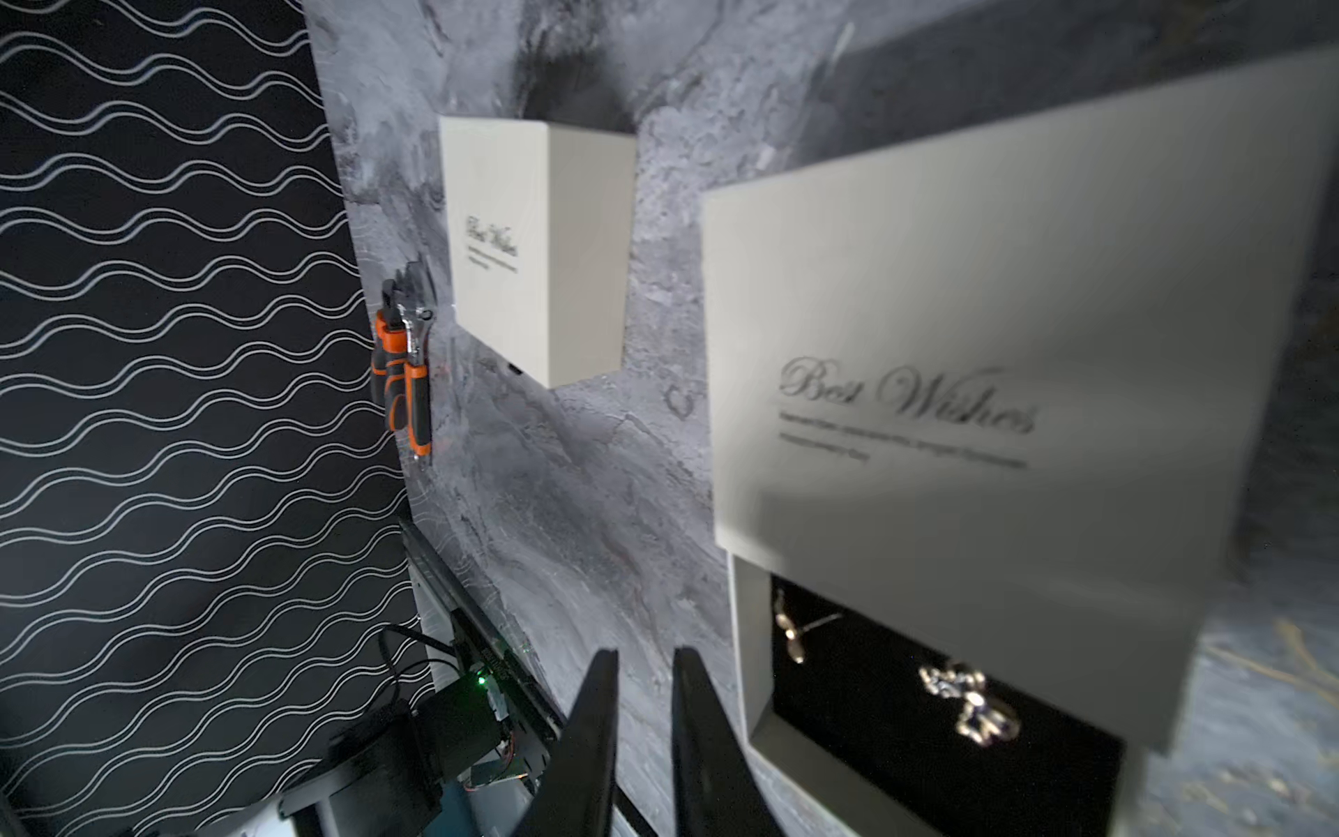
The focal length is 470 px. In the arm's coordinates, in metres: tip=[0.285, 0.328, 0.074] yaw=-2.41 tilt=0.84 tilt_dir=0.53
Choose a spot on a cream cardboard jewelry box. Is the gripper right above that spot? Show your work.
Cream cardboard jewelry box: at (537, 181)
Where the gripper would land: (785, 571)
Error right in the picture ≈ -0.084 m
Error up in the picture ≈ 0.095 m
Picture right, in the arm's axes = (cos(yaw), sin(yaw)) = (cos(-2.41), sin(-2.41)) = (-0.744, -0.668)
Picture up, in the arm's axes = (-sin(yaw), cos(yaw)) = (0.668, -0.744)
Move = error right · picture right + error up · picture up = -0.084 · (-0.744, -0.668) + 0.095 · (0.668, -0.744) = (0.126, -0.015) m
New position = tip + move = (0.285, 0.328) + (0.126, -0.015) = (0.411, 0.313) m
Length of the move = √(0.126² + (-0.015)²) = 0.127 m
Lined up (within 0.02 m)? 0.127 ≥ 0.02, so no
